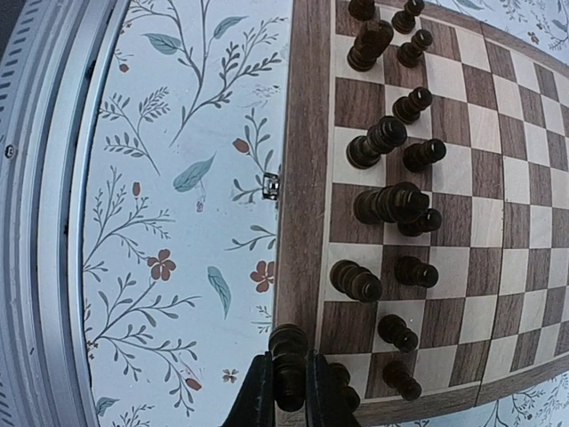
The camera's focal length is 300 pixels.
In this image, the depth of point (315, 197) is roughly 15.4 cm.
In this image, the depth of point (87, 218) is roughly 16.7 cm.
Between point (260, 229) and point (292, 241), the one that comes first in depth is point (292, 241).
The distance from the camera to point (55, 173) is 16.6 cm.
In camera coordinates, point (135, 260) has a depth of 16.8 cm.
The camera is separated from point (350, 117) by 15.7 cm.
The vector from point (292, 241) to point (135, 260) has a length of 9.7 cm.
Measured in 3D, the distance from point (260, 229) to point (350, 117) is 8.1 cm.
